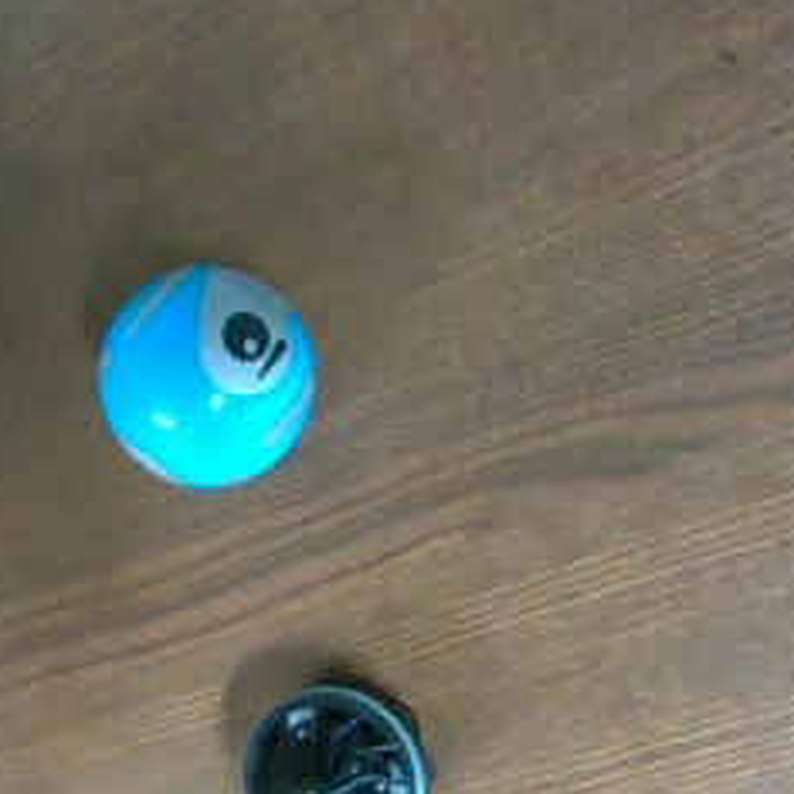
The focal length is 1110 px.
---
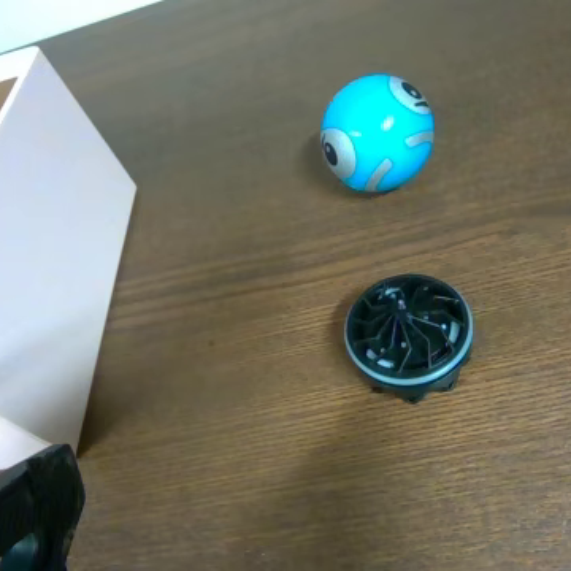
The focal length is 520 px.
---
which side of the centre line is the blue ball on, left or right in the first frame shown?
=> left
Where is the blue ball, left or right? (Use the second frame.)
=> right
